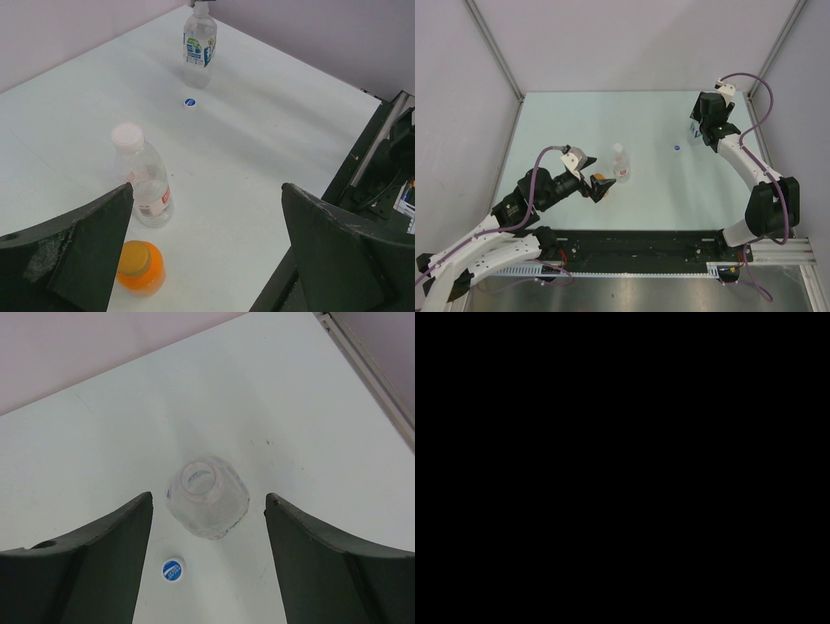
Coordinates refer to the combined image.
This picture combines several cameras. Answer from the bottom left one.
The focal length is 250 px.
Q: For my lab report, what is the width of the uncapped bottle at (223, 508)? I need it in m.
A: Approx. 0.108m.
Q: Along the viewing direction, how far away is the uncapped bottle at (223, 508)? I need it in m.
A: Approx. 0.357m.
